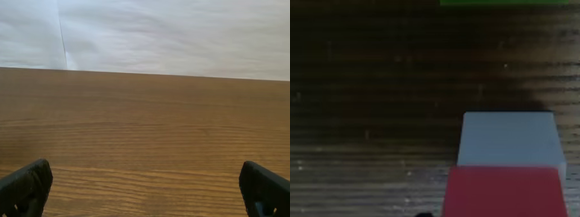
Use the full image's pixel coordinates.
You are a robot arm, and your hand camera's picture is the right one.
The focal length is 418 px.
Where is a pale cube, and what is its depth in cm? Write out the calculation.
Pixel: (508, 139)
Opposite edges: (461, 134), (562, 149)
Size in the image = sqrt((562 - 461)^2 + (149 - 134)^2) = 102 px
True size ≈ 2.6 cm
Distance = focal length * true size / size in the image = 418 * 2.6 / 102 = 10.7 cm
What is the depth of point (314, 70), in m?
0.115
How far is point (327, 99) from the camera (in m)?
0.118
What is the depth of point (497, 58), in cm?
11.4
